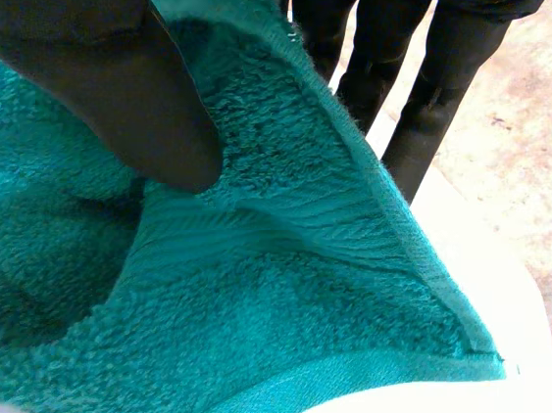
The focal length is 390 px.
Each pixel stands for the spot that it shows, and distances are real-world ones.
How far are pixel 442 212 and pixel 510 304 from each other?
0.434ft

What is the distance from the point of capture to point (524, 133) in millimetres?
544

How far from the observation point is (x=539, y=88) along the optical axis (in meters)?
0.52

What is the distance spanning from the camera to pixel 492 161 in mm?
574

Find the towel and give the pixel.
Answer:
(251,321)

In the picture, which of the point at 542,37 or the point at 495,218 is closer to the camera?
the point at 542,37

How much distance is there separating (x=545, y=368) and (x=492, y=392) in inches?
6.06

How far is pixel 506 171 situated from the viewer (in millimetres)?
571

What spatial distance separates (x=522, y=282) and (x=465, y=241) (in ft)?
0.46

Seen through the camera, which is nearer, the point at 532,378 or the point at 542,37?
the point at 532,378

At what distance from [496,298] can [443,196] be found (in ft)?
0.52

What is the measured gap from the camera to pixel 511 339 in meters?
0.40

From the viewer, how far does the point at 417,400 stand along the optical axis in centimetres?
24.2

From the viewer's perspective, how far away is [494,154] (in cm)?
56.9

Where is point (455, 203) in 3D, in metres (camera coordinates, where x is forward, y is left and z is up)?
(0.568, -0.262, 0.005)

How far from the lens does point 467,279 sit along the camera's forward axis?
1.362ft

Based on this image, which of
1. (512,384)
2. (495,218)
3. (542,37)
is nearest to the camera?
(512,384)

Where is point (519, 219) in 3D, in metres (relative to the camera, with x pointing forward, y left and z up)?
(0.588, -0.368, -0.020)
